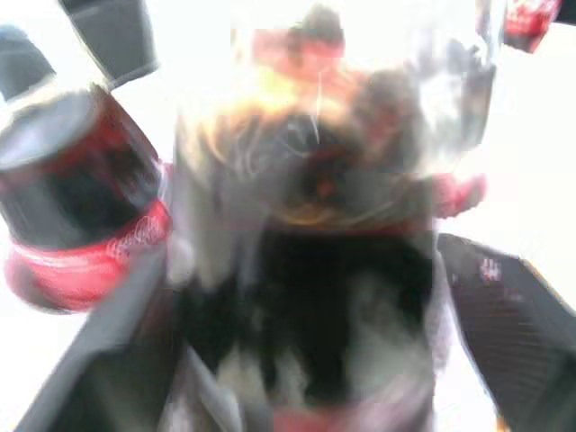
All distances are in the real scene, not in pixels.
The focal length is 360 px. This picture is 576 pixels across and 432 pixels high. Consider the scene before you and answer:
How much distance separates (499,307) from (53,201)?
11.1 cm

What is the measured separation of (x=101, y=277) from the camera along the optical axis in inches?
4.14

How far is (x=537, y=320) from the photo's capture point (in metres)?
0.062

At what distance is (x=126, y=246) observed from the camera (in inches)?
4.16

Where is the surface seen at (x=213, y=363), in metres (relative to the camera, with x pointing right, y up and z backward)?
(-0.015, -0.030, -0.072)

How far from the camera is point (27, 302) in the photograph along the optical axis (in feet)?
0.341

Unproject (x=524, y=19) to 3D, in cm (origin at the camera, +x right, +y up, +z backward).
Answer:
(18.6, 15.6, -27.6)

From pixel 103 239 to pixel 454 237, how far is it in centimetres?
9.6

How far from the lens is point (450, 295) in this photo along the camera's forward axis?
8.5cm

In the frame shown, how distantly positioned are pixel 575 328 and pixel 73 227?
0.117m

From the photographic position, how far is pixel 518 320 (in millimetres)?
65

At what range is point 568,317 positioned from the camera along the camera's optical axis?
6.1 cm

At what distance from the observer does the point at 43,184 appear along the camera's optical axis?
0.094 metres

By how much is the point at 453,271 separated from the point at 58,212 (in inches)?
4.11

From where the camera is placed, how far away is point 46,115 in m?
0.093

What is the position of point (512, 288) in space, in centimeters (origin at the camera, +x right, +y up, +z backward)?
(4.4, -1.4, -6.9)

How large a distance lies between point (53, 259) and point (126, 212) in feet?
0.078
